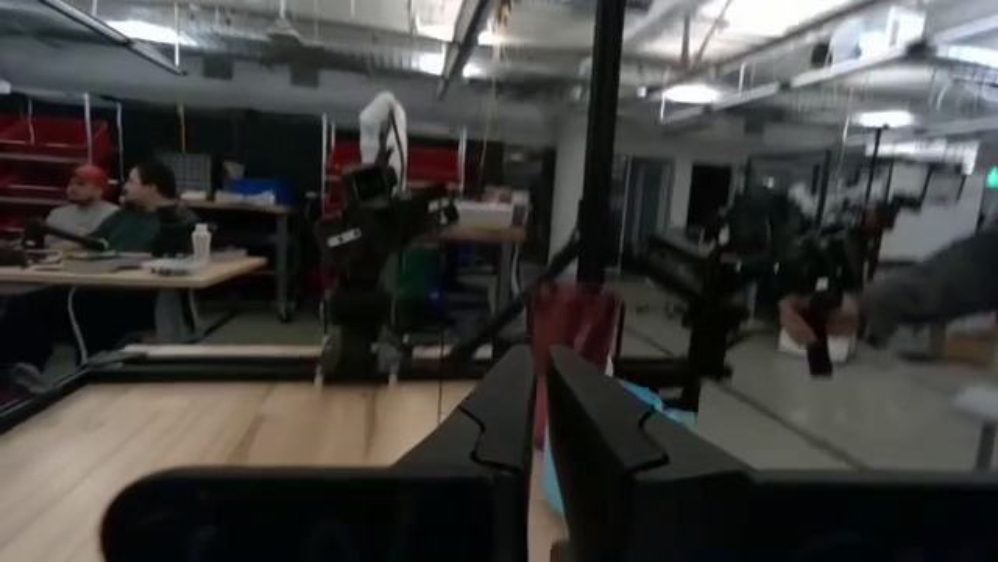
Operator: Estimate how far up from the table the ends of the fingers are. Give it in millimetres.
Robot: 254
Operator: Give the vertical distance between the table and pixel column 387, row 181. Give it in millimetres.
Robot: 291
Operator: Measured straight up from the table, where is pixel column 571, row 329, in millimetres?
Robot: 164
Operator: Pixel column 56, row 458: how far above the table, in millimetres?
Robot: 0
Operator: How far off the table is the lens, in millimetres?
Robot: 293
